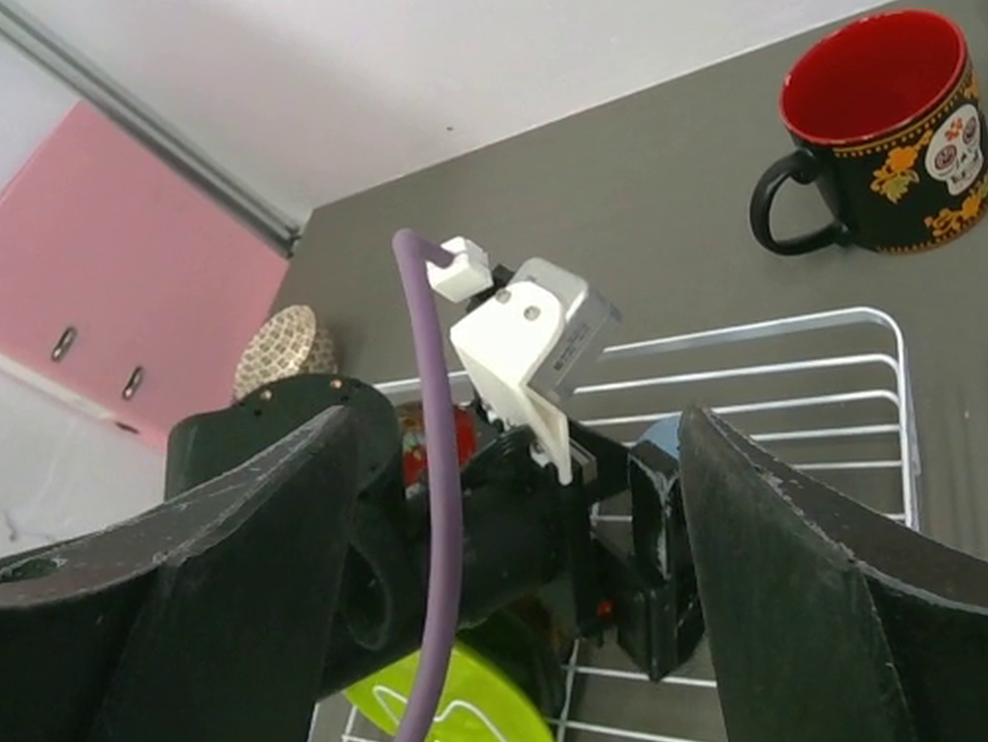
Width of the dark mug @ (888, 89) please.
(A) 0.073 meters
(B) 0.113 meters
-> B
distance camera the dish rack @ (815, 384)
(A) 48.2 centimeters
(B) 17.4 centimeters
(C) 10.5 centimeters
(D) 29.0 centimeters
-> A
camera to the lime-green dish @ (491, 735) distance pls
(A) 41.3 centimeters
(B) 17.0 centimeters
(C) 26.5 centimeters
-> A
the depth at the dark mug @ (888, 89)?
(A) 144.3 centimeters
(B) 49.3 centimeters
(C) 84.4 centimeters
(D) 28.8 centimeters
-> B
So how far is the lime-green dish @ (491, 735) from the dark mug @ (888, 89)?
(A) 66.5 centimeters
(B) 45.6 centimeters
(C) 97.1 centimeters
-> B
